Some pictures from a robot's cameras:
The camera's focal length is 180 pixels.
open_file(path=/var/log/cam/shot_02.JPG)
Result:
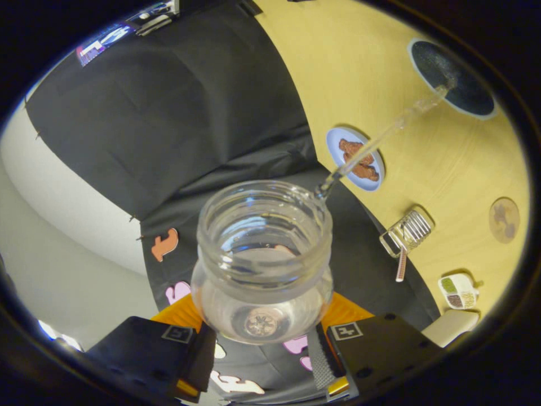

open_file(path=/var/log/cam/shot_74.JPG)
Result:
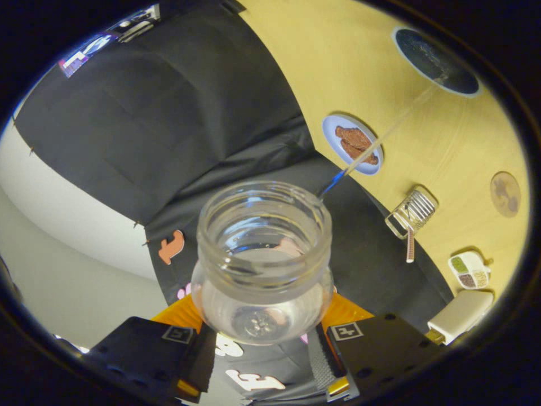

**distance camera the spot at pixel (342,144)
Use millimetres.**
501 millimeters

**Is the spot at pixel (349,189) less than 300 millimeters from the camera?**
Nope

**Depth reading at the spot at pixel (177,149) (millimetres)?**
1008 millimeters

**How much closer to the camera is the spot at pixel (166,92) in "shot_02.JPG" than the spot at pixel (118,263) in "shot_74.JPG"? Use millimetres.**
1281 millimeters

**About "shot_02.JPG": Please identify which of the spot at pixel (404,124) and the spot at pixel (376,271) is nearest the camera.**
The spot at pixel (404,124)

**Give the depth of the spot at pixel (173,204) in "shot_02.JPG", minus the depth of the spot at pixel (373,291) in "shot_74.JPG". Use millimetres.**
723 millimeters

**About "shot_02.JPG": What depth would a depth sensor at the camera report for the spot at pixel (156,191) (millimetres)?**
1200 millimeters

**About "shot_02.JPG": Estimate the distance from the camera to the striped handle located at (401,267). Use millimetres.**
253 millimeters

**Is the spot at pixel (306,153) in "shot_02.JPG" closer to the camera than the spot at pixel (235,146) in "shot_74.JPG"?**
Yep

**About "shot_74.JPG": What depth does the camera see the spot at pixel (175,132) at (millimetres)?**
926 millimeters

